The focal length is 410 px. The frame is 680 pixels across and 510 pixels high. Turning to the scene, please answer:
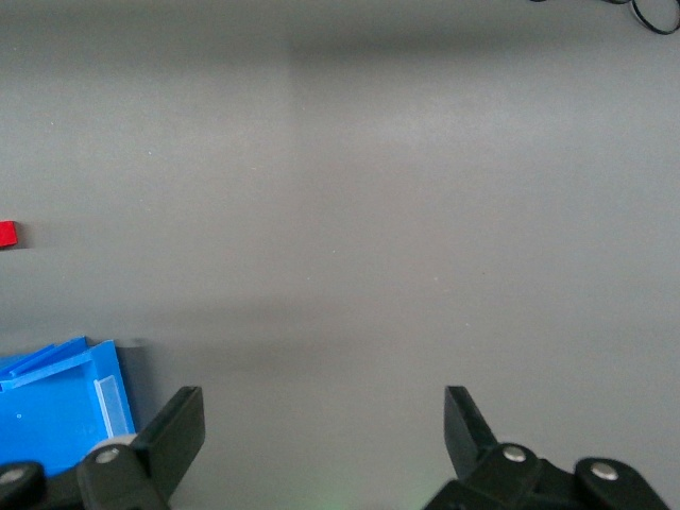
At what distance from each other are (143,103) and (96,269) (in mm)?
263

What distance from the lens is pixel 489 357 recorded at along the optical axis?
635 millimetres

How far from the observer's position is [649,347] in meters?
0.621

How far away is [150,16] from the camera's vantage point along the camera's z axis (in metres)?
0.560

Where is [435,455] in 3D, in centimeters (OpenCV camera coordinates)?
(15.2, 32.7, 67.2)

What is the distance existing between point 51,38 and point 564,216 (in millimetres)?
768

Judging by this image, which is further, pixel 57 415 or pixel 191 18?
pixel 57 415

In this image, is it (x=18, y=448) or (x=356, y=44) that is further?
(x=18, y=448)

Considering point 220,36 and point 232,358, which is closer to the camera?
point 220,36

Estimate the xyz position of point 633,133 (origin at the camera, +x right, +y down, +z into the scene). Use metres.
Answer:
(0.402, -0.171, 0.563)

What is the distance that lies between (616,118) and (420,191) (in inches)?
11.20

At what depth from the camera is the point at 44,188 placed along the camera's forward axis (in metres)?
0.612

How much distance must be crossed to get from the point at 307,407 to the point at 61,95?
595 mm

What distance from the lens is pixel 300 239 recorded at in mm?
612

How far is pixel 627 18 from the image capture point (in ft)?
1.758

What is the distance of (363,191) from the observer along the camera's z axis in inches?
23.38

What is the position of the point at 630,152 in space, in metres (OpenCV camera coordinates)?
(0.401, -0.145, 0.568)

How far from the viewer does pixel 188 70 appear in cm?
57.2

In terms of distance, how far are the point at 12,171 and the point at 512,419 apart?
0.860m

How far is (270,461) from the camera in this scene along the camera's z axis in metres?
0.687

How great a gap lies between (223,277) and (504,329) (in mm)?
435
